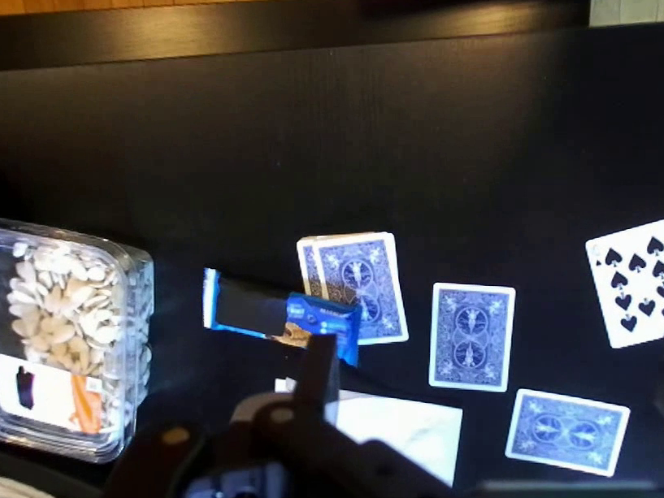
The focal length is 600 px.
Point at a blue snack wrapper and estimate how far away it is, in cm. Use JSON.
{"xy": [324, 315], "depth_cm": 47.9}
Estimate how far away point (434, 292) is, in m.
0.477
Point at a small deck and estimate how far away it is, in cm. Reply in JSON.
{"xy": [378, 266], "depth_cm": 47.1}
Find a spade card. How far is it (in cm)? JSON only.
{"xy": [642, 283], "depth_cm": 44.8}
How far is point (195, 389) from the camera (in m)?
0.536
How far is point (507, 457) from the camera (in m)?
0.505
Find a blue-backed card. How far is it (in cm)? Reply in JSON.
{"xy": [472, 338], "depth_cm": 48.2}
